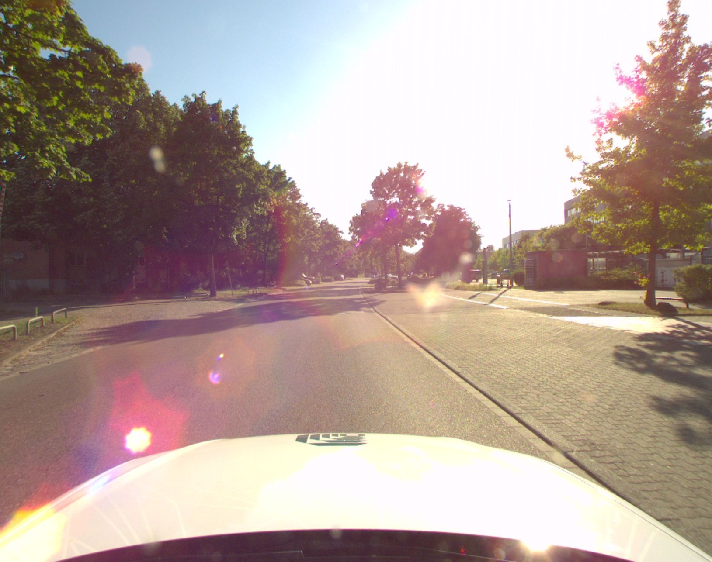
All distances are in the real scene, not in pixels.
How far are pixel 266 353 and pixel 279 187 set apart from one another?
35.7 m

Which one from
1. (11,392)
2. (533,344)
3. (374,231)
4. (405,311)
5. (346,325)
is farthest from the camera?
(374,231)

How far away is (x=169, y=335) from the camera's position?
38.0 ft

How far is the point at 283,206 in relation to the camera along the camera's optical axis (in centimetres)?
4100

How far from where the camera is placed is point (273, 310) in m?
19.3

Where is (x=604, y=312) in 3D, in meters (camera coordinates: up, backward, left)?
(-0.98, -14.02, -7.76)

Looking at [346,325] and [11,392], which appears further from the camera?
[346,325]

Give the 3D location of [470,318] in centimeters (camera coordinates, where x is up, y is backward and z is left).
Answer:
(-120, -1418, -368)

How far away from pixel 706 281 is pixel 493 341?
39.8ft

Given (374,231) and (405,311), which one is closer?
(405,311)

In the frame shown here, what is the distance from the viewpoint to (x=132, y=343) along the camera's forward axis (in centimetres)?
1008

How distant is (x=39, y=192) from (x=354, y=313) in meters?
19.8

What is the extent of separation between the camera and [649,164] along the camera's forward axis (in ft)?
44.2

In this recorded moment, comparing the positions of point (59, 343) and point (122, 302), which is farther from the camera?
point (122, 302)

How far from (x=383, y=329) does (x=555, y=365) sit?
18.0 ft

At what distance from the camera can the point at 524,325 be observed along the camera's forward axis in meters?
12.0

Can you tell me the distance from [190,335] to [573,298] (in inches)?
671

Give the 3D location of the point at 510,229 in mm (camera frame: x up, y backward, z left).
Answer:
(4287, -37001, -12962)

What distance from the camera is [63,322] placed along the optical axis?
1309 centimetres

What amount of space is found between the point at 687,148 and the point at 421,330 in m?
9.27

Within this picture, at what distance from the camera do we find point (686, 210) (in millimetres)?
14742

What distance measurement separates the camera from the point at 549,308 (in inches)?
627

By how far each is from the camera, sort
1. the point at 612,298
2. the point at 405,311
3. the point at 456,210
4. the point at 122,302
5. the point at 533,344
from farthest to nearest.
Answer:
the point at 456,210 > the point at 122,302 > the point at 612,298 > the point at 405,311 > the point at 533,344
